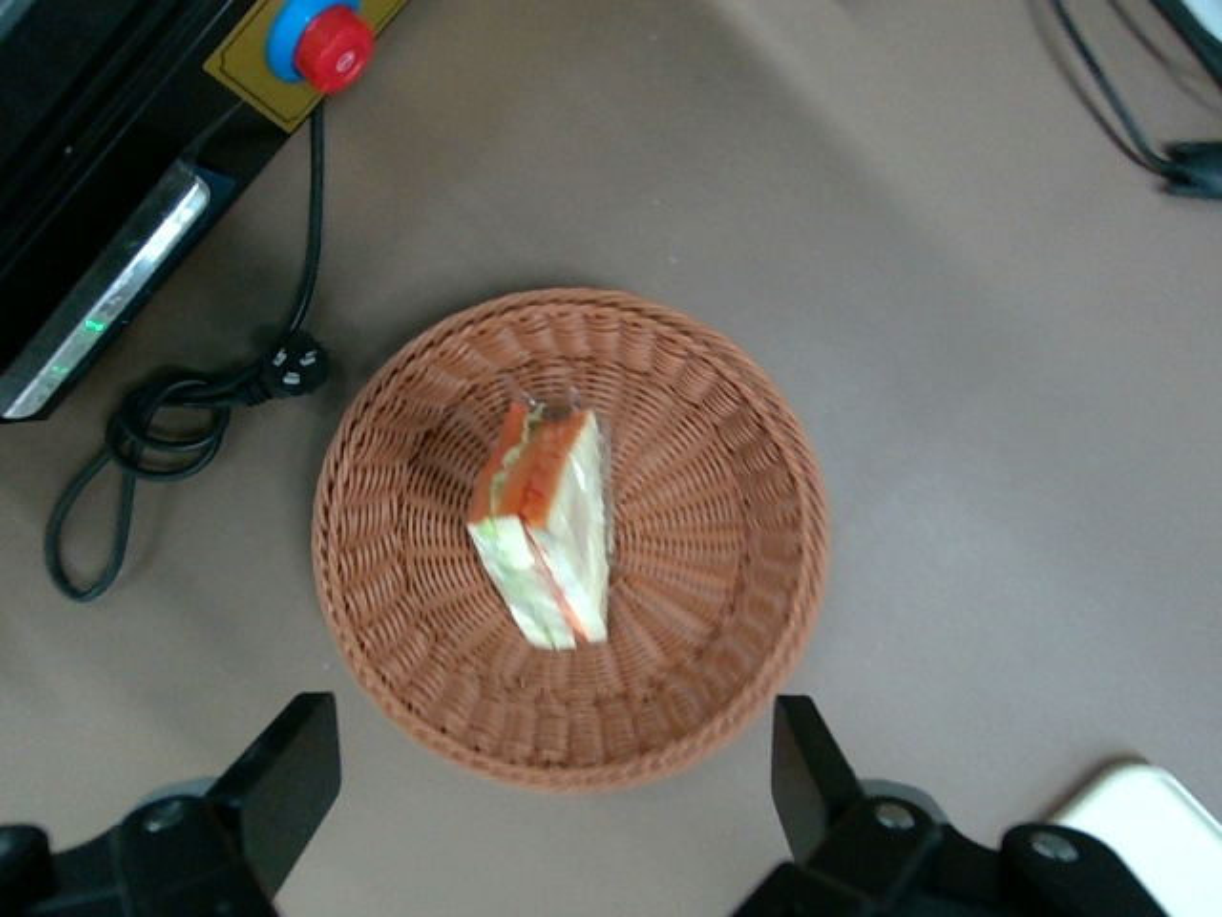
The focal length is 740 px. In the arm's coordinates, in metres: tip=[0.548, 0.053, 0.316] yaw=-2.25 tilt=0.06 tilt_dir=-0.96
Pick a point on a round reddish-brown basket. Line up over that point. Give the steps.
Round reddish-brown basket: pixel (705, 574)
Spot straight below the gripper: (584, 519)
Error right in the picture ≈ 0.073 m
Error up in the picture ≈ -0.048 m
Picture right, in the arm's axes = (cos(yaw), sin(yaw)) = (cos(-2.25), sin(-2.25)) = (-0.628, -0.778)
Picture up, in the arm's axes = (-sin(yaw), cos(yaw)) = (0.778, -0.628)
Move = error right * picture right + error up * picture up = 0.073 * (-0.628, -0.778) + (-0.048) * (0.778, -0.628) = (-0.083, -0.027) m
Target = tip + move = (0.548, 0.053) + (-0.083, -0.027) = (0.465, 0.026) m
Length of the move = sqrt((-0.083)^2 + (-0.027)^2) = 0.087 m
Lined up before moving (within 0.02 m)? 0.087 >= 0.02, so no
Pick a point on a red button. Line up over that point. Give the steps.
Red button: pixel (331, 44)
Spot straight below the gripper: (584, 519)
Error right in the picture ≈ -0.119 m
Error up in the picture ≈ 0.235 m
Picture right, in the arm's axes = (cos(yaw), sin(yaw)) = (cos(-2.25), sin(-2.25)) = (-0.628, -0.778)
Picture up, in the arm's axes = (-sin(yaw), cos(yaw)) = (0.778, -0.628)
Move = error right * picture right + error up * picture up = -0.119 * (-0.628, -0.778) + 0.235 * (0.778, -0.628) = (0.258, -0.055) m
Target = tip + move = (0.548, 0.053) + (0.258, -0.055) = (0.806, -0.002) m
Length of the move = sqrt(0.258^2 + (-0.055)^2) = 0.264 m
Lined up before moving (within 0.02 m)? 0.264 >= 0.02, so no
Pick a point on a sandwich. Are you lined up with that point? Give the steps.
Sandwich: pixel (543, 528)
Spot straight below the gripper: (584, 519)
Error right in the picture ≈ -0.019 m
Error up in the picture ≈ 0.006 m
Picture right, in the arm's axes = (cos(yaw), sin(yaw)) = (cos(-2.25), sin(-2.25)) = (-0.628, -0.778)
Picture up, in the arm's axes = (-sin(yaw), cos(yaw)) = (0.778, -0.628)
Move = error right * picture right + error up * picture up = -0.019 * (-0.628, -0.778) + 0.006 * (0.778, -0.628) = (0.017, 0.011) m
Target = tip + move = (0.548, 0.053) + (0.017, 0.011) = (0.565, 0.064) m
Length of the move = sqrt(0.017^2 + 0.011^2) = 0.02025 m
Lined up (within 0.02 m)? 0.02025 >= 0.02, so no
